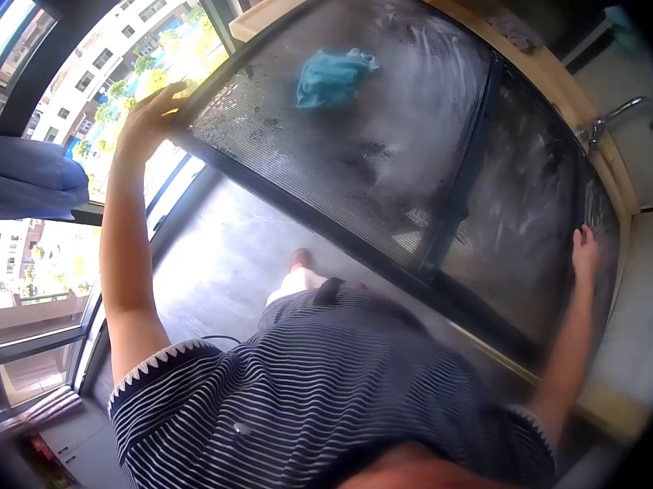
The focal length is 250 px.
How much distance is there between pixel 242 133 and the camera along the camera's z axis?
0.268 metres

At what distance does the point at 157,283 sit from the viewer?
4.086ft

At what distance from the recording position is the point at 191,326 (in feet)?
3.924

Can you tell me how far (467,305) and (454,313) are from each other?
0.79 inches

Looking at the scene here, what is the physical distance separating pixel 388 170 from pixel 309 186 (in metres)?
0.100

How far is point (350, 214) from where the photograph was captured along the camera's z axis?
271mm

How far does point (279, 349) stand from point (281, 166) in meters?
0.192

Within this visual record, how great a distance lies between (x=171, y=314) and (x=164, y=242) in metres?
0.432

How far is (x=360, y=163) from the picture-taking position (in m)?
0.286

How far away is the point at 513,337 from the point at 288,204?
35.5 cm

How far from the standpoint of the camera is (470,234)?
0.296 m

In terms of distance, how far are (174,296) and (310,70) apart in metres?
1.436

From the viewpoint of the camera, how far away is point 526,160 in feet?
1.100

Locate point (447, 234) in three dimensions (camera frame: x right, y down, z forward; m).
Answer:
(0.151, -0.012, 0.287)

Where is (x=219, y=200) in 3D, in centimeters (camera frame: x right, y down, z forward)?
(-54.2, -22.0, 118.1)

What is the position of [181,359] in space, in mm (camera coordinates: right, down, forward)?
(-118, 97, 167)

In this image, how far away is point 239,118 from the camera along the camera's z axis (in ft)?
0.886

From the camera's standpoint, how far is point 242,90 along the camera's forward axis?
10.76 inches
